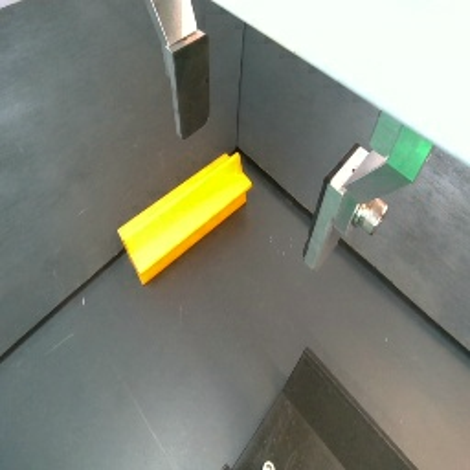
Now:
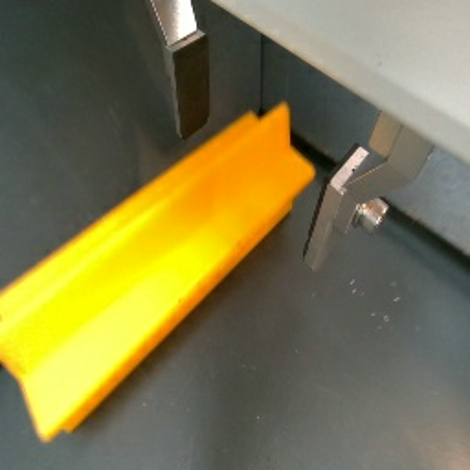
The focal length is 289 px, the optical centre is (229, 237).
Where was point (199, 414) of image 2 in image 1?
[194, 284]
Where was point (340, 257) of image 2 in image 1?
[267, 226]
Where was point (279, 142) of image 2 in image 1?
[235, 170]
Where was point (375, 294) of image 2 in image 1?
[281, 243]
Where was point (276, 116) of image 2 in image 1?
[232, 159]
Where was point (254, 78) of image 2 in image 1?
[232, 130]
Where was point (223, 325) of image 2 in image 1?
[207, 252]
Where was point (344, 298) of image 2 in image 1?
[265, 244]
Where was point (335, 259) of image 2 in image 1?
[264, 226]
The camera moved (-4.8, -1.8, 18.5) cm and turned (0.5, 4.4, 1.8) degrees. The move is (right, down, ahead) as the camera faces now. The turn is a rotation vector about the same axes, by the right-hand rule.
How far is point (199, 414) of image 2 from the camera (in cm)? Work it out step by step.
Match in image 1: (194, 284)
Lens distortion: small, but non-square pixels can throw off triangulation
Depth ≈ 13.2 cm
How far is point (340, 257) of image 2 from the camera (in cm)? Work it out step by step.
Match in image 1: (267, 226)
Lens distortion: small
Without the rotation = (267, 226) rotated by (-0.5, -4.4, -1.8) degrees = (244, 228)
Disparity in x = 244 − 340 = -96 px
Pixels from centre = 244 − 229 = 15 px
Depth = (focal length × move right − pixels from centre × move ahead) / disparity = (289 × (-4.8) − 15 × 18.5) / (-96) = (-1387.2 − 277.5) / (-96) = -1664.7 / (-96) = 17.3 cm
